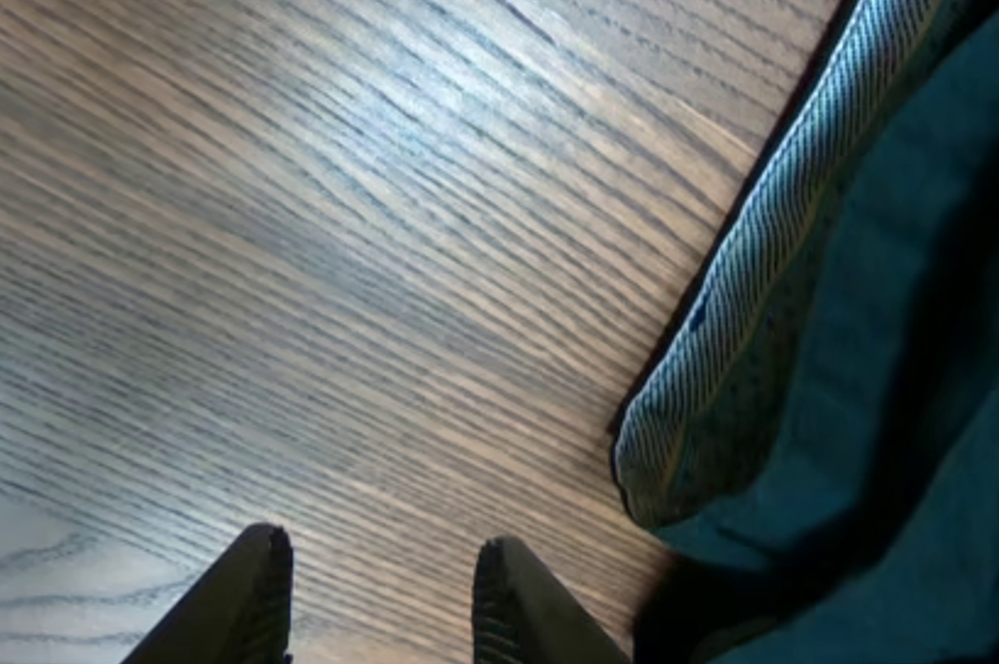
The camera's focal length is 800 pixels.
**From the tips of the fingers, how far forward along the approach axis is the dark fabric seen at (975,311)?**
132 millimeters

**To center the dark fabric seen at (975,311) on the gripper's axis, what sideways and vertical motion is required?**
right 172 millimeters / down 35 millimeters

